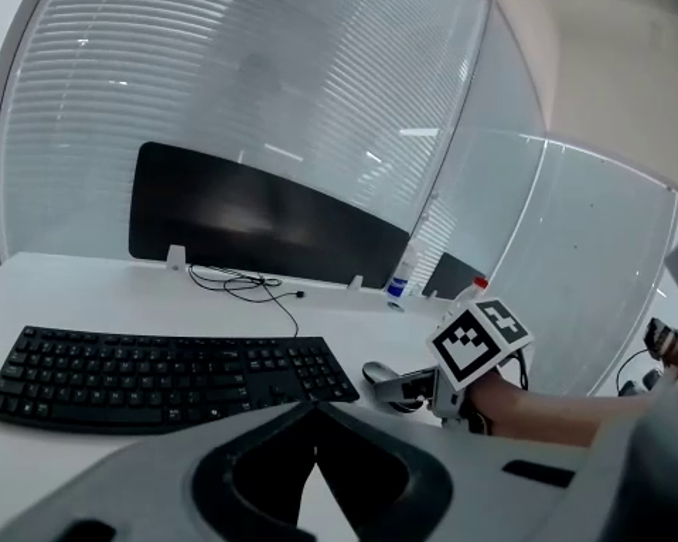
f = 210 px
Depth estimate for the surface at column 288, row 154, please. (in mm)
474 mm
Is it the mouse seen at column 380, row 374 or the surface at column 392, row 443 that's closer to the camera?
The surface at column 392, row 443
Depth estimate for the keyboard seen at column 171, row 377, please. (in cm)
16.6 cm
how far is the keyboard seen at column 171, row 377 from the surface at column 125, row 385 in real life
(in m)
0.050 m
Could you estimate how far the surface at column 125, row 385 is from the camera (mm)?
127 mm
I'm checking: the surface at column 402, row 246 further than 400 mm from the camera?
Yes
